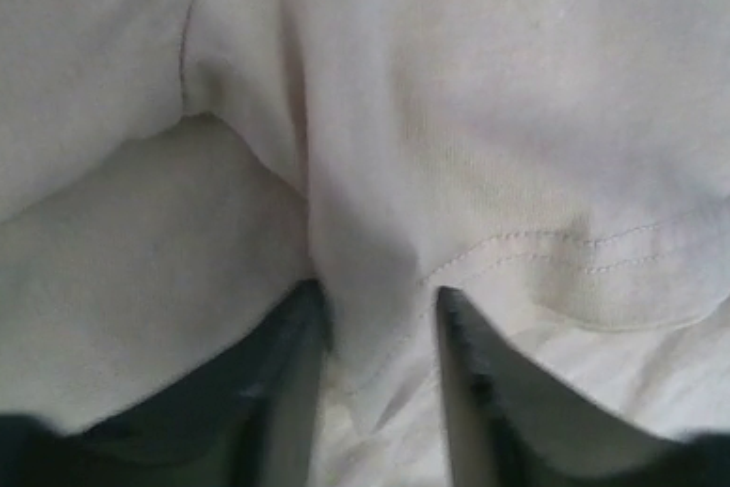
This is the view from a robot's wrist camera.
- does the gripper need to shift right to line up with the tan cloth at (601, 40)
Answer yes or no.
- yes
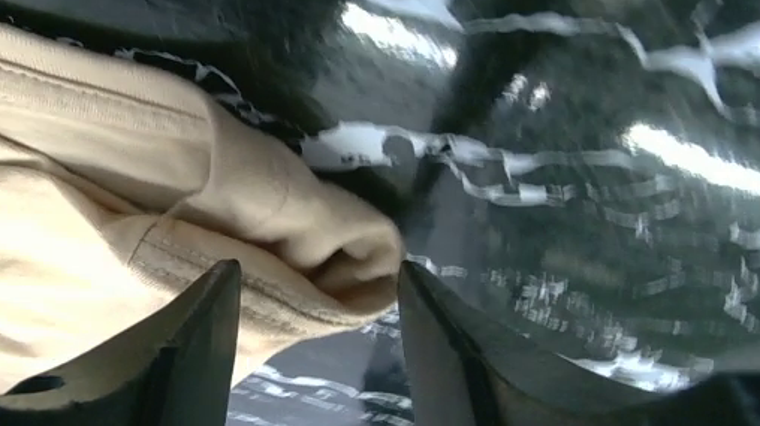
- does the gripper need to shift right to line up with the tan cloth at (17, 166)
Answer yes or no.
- no
